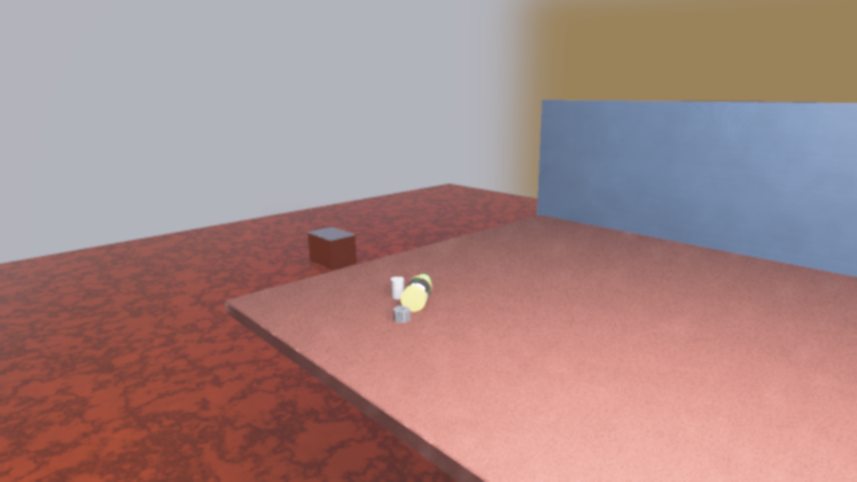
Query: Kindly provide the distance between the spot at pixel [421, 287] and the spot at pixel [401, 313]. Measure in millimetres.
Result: 77 mm
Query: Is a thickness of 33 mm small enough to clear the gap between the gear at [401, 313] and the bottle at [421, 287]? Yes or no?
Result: no
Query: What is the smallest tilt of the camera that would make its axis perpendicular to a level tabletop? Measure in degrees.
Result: 74 deg
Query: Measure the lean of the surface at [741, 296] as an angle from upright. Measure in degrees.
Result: 90 deg
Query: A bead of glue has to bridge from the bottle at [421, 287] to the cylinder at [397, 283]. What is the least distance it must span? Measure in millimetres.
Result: 10 mm
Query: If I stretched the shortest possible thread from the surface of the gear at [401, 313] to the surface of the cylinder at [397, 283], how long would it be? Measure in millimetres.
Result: 83 mm
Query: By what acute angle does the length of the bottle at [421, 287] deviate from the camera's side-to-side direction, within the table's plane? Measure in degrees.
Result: 79 deg
